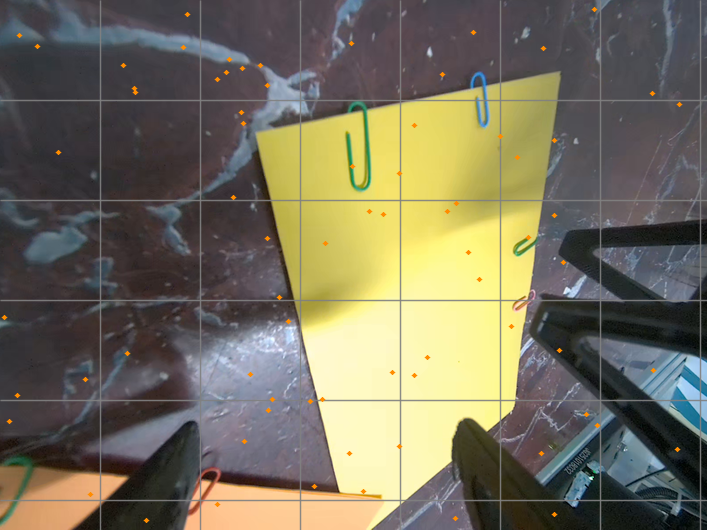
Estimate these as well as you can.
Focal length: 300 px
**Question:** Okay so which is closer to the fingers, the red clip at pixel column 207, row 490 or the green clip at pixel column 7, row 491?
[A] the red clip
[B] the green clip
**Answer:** [A]

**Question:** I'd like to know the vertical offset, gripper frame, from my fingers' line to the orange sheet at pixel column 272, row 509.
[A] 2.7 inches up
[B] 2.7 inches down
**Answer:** [B]

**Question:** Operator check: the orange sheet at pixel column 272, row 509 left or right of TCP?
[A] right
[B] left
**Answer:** [B]

